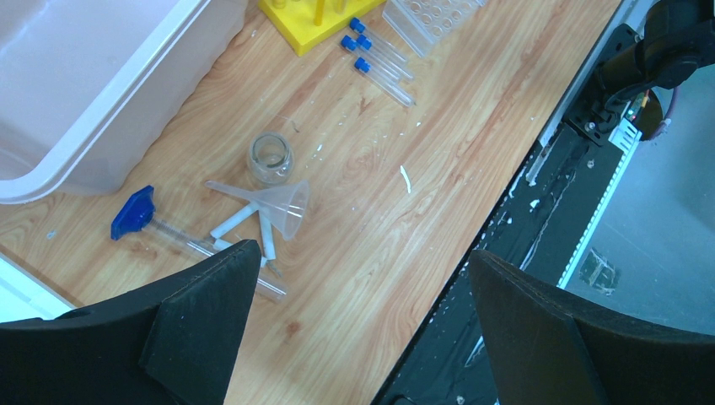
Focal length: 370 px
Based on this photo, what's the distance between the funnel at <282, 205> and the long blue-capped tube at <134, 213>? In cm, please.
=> 13.1cm
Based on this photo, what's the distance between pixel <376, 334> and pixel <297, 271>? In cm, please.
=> 11.1cm
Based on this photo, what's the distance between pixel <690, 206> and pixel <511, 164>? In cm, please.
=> 29.8cm
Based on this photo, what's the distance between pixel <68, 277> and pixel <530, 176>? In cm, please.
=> 52.4cm
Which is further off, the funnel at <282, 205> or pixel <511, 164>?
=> pixel <511, 164>
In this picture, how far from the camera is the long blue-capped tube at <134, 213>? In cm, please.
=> 32.2cm
